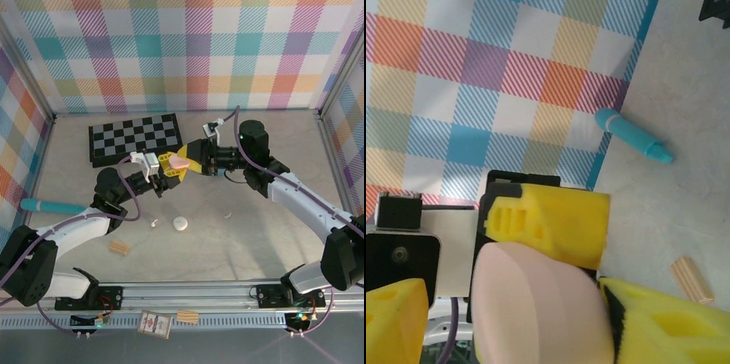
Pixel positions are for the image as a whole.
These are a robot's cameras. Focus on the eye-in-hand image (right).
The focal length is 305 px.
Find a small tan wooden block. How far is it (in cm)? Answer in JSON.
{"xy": [692, 280], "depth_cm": 38.2}
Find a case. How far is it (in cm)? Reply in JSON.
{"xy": [532, 310], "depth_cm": 7.0}
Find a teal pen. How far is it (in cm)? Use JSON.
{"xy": [633, 137], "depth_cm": 52.6}
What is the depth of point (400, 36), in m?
0.590
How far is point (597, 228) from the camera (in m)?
0.095
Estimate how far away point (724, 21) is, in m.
0.409
